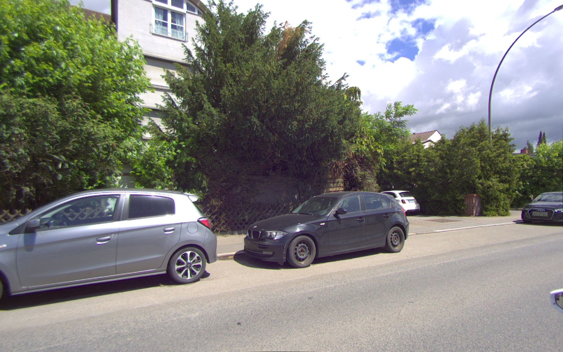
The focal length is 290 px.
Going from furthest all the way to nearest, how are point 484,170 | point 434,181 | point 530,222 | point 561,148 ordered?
point 561,148
point 434,181
point 484,170
point 530,222

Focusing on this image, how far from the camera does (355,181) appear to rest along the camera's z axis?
1226 cm

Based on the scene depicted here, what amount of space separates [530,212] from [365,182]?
766 centimetres

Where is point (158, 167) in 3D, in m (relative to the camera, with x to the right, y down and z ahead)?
(-3.53, -0.29, 8.15)

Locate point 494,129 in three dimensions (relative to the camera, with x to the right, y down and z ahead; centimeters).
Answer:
(1243, -274, 1701)

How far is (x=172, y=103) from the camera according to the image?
10.6 m

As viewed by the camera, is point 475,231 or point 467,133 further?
point 467,133

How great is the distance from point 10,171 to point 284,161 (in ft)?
22.9

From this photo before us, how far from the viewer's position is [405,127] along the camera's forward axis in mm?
13903

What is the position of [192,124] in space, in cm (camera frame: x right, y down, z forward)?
(-275, -156, 869)

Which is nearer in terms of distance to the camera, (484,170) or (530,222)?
(530,222)

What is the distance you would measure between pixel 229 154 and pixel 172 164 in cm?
166

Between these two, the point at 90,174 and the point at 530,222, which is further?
the point at 530,222

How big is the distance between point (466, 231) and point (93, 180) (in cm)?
1214

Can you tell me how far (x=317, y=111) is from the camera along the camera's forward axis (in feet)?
26.6

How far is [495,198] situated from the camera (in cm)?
1590

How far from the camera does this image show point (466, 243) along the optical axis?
7648 mm

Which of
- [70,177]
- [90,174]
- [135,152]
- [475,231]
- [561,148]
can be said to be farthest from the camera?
[561,148]

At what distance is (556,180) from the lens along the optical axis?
20756mm

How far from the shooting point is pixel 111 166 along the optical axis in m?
7.43

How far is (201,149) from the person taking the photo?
8313 millimetres

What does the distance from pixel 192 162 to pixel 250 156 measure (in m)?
1.77

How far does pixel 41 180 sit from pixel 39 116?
1528mm
